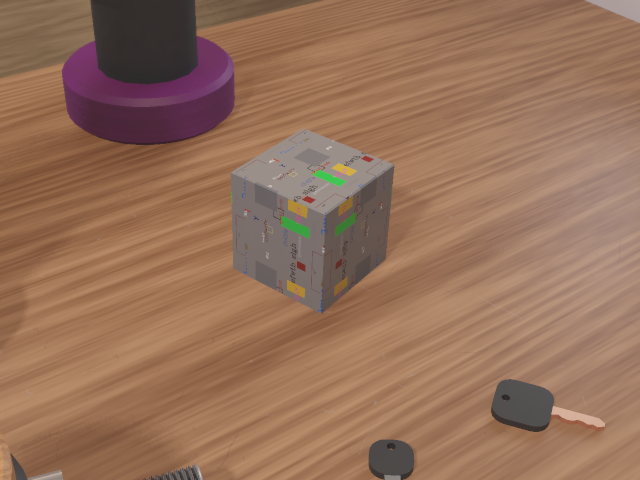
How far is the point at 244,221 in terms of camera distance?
1.611ft

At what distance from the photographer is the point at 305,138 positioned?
1.672ft

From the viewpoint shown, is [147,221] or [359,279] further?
[147,221]

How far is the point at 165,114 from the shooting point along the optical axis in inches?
24.03

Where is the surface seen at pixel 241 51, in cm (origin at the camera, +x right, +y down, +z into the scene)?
(-6.4, -15.4, 75.2)

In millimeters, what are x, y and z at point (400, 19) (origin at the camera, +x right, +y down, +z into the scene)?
(71, -196, 818)

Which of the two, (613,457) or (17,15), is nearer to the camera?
(613,457)

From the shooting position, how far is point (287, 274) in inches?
19.27

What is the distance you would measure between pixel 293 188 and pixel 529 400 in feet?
0.51

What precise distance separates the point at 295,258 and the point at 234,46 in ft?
1.09

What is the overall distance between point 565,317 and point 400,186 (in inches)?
5.87

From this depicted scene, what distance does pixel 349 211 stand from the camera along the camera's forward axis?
1.540 ft

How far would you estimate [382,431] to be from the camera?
42.3 cm

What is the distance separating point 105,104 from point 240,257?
17.1cm

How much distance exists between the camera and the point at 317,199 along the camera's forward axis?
1.510 feet

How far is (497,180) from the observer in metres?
0.60

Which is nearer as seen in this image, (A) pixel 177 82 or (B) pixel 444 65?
(A) pixel 177 82
